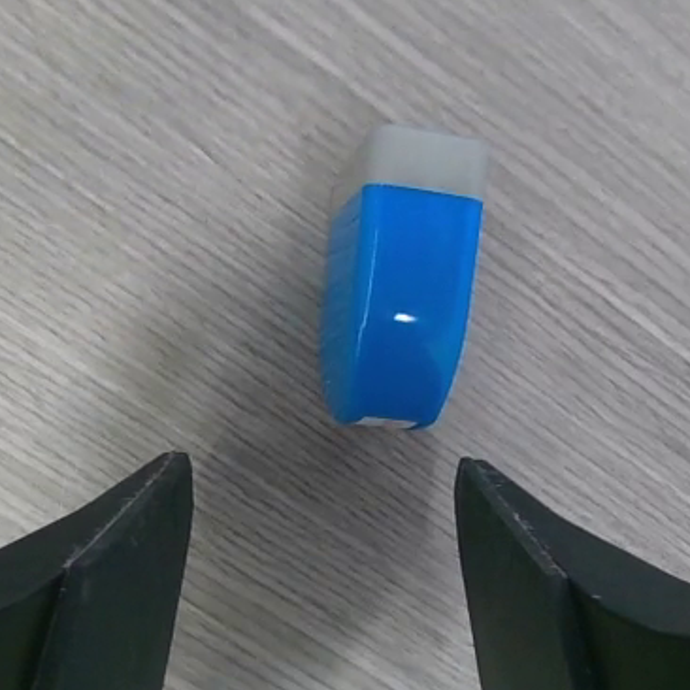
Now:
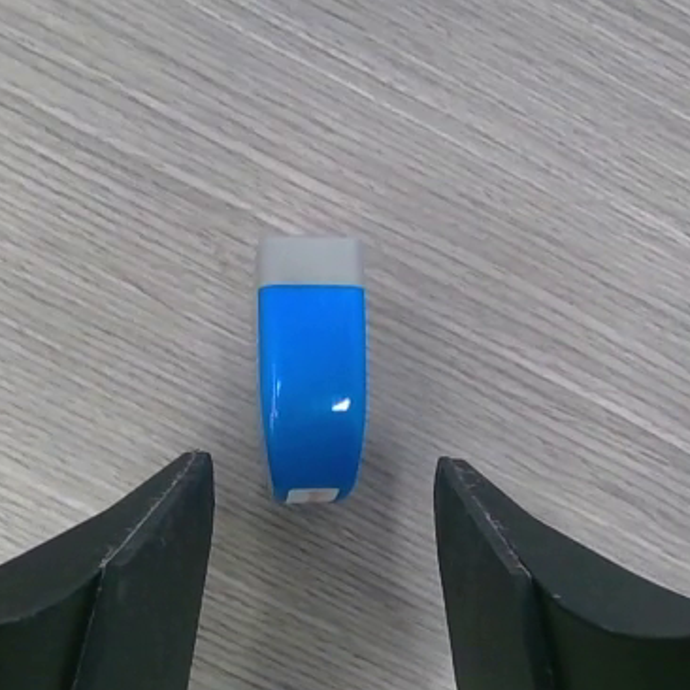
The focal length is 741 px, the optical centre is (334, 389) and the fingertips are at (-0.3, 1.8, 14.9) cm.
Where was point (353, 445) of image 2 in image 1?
[442, 380]
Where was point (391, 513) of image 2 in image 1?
[445, 440]
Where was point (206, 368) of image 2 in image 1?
[272, 257]
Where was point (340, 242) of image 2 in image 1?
[463, 143]
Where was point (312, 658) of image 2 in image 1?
[344, 578]
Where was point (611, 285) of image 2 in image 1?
out of view
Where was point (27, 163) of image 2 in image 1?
out of view
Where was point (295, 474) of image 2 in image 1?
[374, 399]
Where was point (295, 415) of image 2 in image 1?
[384, 339]
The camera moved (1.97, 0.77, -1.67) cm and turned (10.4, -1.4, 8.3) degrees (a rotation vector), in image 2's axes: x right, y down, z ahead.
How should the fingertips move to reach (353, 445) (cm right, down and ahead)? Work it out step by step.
Match in image 1: (442, 380)
Lens distortion: small
Without the rotation = (442, 380) rotated by (-10.4, 1.4, -8.3) degrees = (469, 498)
Shift in x = 469 - 353 = 116 px
Pixels from centre = 469 - 334 = 135 px
Depth = (focal length * move right - pixels from centre * move ahead) / shift = (741 * 1.97 - 135 * (-1.67)) / 116 = (1459.77 - (-225.45)) / 116 = 1685.22 / 116 = 14.5 cm
Right of the camera = (x - centre x) * depth / focal length = (353 - 334) * 14.5 / 741 = 0.4 cm
Down from the camera = (y - centre y) * depth / focal length = (445 - 389) * 14.5 / 741 = 1.1 cm
Offset = (right, down, depth) - fingertips = (0.4, 1.1, 14.5) - (-0.3, 1.8, 14.9) = (0.7, -0.7, -0.4) cm
Between the fingers? yes
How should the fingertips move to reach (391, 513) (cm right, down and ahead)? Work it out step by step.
Match in image 1: (445, 440)
Lens distortion: small
Without the rotation = (445, 440) rotated by (-10.4, 1.4, -8.3) degrees = (483, 560)
Shift in x = 483 - 391 = 92 px
Pixels from centre = 483 - 334 = 149 px
Depth = (focal length * move right - pixels from centre * move ahead) / shift = (741 * 1.97 - 149 * (-1.67)) / 92 = (1459.77 - (-248.83)) / 92 = 1708.6 / 92 = 18.6 cm
Right of the camera = (x - centre x) * depth / focal length = (391 - 334) * 18.6 / 741 = 1.4 cm
Down from the camera = (y - centre y) * depth / focal length = (513 - 389) * 18.6 / 741 = 3.1 cm
Offset = (right, down, depth) - fingertips = (1.4, 3.1, 18.6) - (-0.3, 1.8, 14.9) = (1.7, 1.3, 3.7) cm
Between the fingers? no
